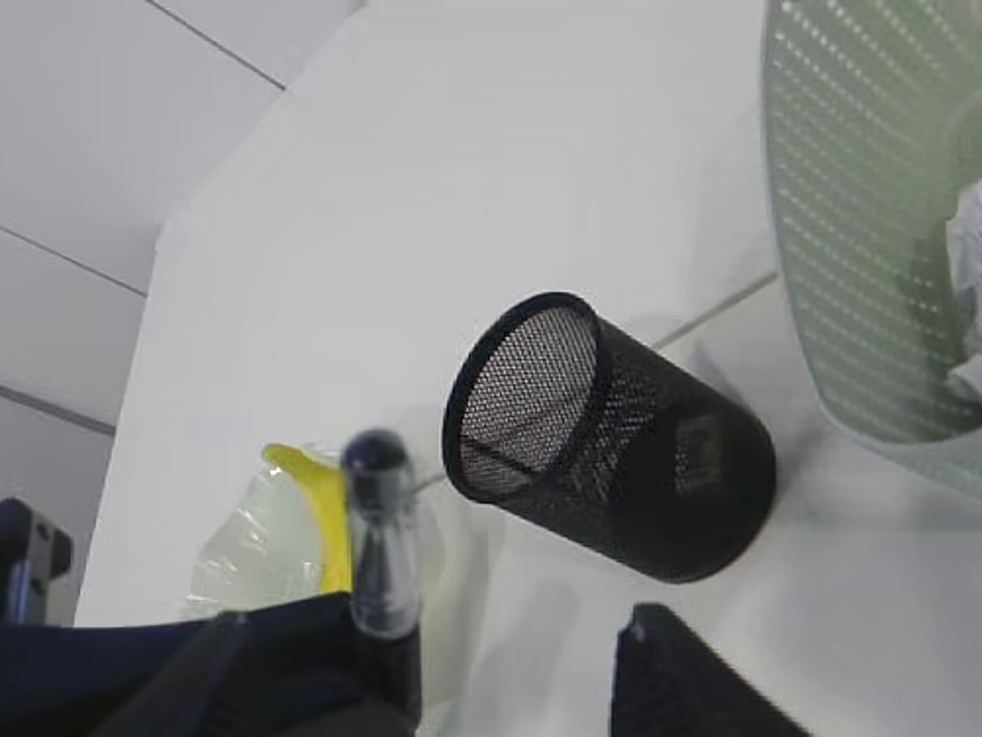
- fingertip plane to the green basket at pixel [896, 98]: 27 cm.
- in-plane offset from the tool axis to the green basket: Right 18 cm; up 4 cm.
